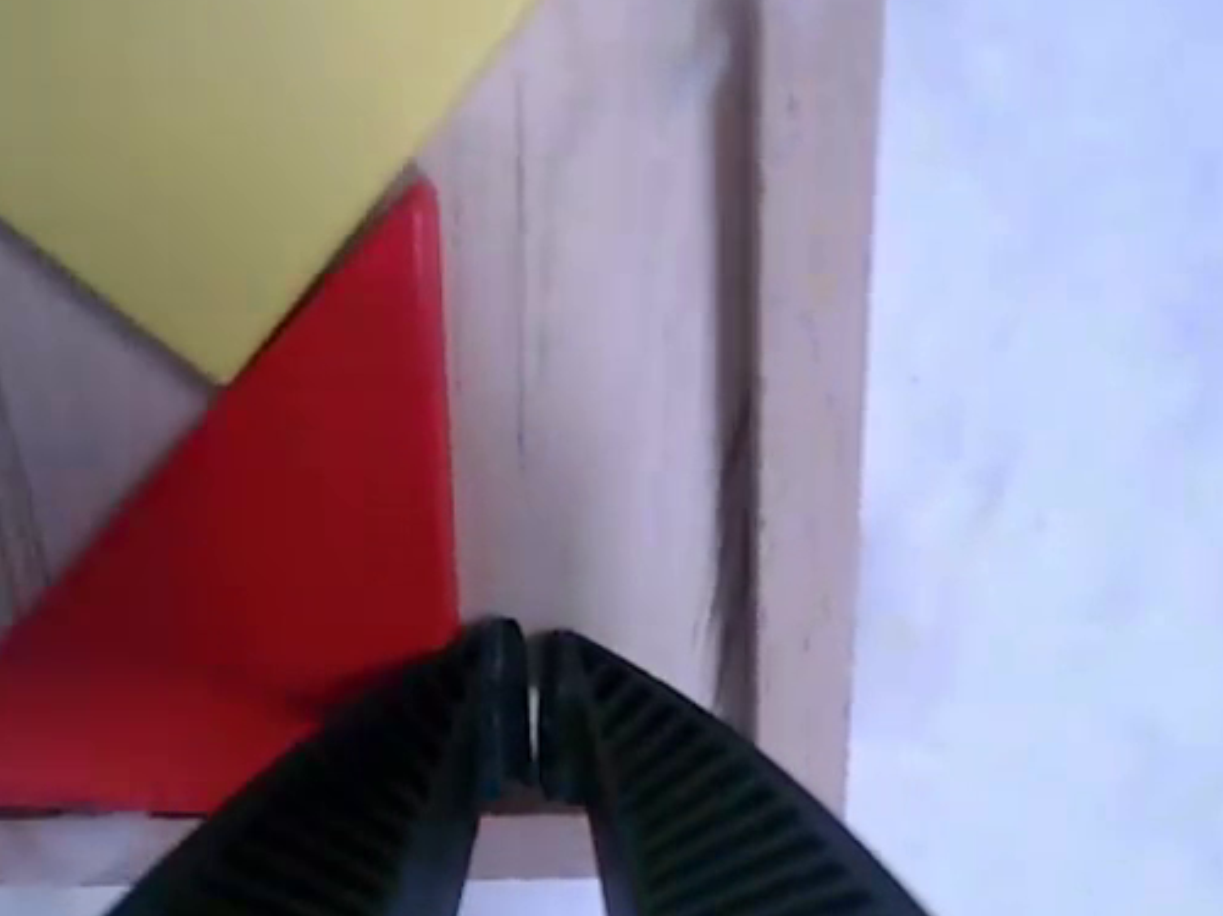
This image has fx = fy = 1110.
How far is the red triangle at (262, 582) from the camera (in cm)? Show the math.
Physical size: about 3.4 cm
Endpoints: (149, 479), (364, 675)
Size in the image = sqrt((364 - 149)^2 + (675 - 479)^2) = 291 px
Depth = focal length * physical size / size in the image = 1110 * 3.4 / 291 = 13.0 cm
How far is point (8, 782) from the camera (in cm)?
14.0
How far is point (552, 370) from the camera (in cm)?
12.2
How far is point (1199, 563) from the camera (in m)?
0.127
